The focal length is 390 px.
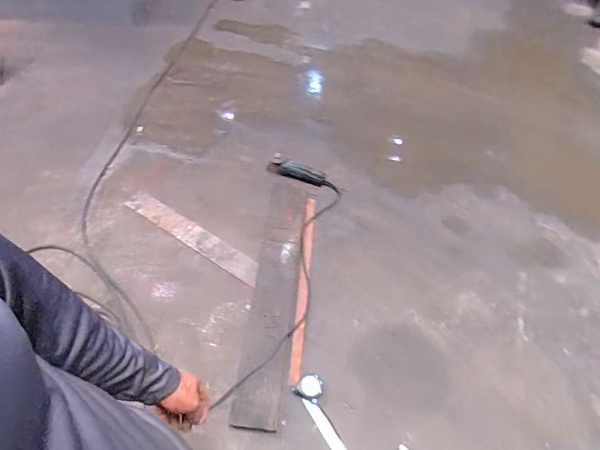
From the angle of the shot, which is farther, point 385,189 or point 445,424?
point 385,189

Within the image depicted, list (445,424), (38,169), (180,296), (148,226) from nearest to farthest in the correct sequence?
(445,424), (180,296), (148,226), (38,169)

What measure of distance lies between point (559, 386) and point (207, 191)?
5.213 feet

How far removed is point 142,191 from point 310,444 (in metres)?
1.285

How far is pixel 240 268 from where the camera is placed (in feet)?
5.164

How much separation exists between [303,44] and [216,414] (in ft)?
7.515

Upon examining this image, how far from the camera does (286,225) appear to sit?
5.470ft

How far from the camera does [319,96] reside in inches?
95.30

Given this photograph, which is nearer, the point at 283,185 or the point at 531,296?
the point at 531,296

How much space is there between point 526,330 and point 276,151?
134.4 centimetres

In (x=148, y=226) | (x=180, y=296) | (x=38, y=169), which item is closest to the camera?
(x=180, y=296)

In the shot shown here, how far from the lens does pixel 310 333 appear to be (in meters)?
1.461

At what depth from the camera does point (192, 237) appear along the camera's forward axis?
66.10 inches

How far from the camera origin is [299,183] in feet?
6.054

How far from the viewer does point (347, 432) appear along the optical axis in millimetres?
1263

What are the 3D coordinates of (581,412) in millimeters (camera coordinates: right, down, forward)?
(907, 605, 1307)

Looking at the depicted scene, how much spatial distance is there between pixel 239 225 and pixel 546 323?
1.275 metres

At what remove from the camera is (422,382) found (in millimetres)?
1349

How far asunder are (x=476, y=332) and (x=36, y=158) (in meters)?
2.384

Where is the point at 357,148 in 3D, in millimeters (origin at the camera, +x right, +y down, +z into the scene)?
(287, -390, 1971)

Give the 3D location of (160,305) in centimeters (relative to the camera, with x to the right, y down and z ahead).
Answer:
(-54.0, 31.1, 150.1)

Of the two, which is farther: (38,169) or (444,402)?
(38,169)

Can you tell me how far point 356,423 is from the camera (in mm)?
1279
